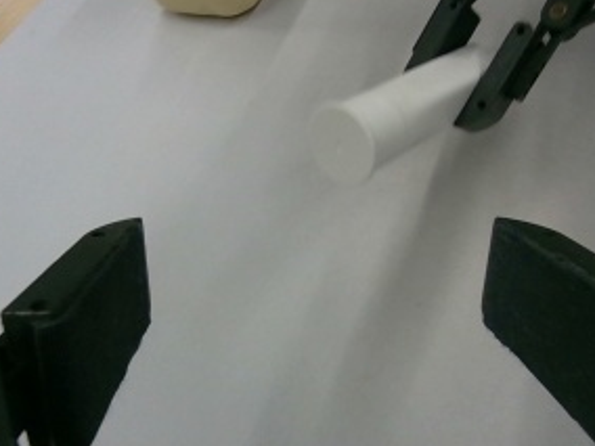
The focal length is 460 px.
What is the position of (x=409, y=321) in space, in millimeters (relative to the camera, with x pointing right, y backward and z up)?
(47, -194, -41)

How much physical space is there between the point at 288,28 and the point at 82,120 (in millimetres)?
149

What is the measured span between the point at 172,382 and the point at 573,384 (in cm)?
16.4

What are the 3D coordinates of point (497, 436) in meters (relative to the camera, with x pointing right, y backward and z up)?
(0.072, -0.168, -0.077)

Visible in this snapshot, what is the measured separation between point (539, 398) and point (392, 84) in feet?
0.42

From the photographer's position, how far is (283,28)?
0.30 metres

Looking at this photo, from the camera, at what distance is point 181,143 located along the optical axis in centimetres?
26.7

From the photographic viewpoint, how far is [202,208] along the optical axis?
9.53 inches

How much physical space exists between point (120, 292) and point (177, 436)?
13.2cm

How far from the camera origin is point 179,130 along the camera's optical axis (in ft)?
0.89

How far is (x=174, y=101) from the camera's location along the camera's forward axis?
0.28 meters

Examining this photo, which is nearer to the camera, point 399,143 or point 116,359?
point 116,359

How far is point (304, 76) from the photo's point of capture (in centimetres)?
27.4

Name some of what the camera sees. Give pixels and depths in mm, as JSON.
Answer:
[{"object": "marker", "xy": [390, 118], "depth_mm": 157}]

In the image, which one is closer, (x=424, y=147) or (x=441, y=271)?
(x=441, y=271)

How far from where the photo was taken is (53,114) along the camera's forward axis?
0.30m

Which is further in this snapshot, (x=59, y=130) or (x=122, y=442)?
(x=59, y=130)

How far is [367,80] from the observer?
262mm
